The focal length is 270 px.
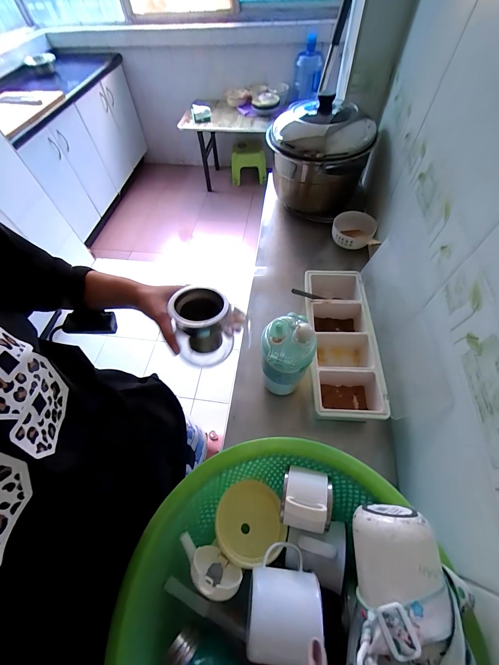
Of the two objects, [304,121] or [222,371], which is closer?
[304,121]

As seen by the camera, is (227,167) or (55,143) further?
(227,167)

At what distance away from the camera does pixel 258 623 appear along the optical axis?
0.263m

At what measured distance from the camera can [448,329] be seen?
348mm

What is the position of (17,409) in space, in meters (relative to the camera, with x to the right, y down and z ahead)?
(-0.174, 0.058, 0.199)

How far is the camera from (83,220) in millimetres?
1786

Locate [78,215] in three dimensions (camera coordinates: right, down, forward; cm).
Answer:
(-113.1, -77.5, 175.7)

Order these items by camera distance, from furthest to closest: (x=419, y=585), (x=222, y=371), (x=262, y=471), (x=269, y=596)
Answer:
1. (x=222, y=371)
2. (x=262, y=471)
3. (x=269, y=596)
4. (x=419, y=585)

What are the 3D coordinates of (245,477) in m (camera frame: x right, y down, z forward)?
(-0.006, 0.204, 0.374)

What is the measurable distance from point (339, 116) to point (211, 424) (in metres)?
1.219

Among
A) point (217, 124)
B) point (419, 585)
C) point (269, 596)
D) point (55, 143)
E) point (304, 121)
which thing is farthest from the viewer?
point (217, 124)

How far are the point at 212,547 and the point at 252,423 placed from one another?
198 mm

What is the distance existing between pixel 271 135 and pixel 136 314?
1126 millimetres

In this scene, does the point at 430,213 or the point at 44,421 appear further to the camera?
the point at 430,213

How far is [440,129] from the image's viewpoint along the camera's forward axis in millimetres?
503

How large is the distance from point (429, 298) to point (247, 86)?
2.267 m

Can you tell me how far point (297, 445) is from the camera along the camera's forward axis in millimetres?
341

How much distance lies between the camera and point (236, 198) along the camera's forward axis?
7.224 ft

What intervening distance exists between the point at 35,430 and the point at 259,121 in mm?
2206

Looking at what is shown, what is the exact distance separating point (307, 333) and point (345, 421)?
8.97 inches

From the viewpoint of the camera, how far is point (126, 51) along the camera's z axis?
5.870 feet

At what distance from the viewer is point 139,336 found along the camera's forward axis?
4.970ft

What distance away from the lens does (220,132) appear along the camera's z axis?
186.1cm
